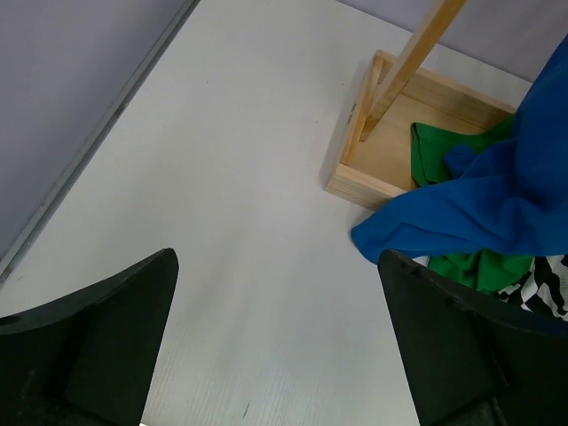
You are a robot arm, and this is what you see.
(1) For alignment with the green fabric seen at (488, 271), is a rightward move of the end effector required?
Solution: Yes.
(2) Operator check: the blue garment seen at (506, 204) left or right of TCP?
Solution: The blue garment seen at (506, 204) lies to the gripper's right.
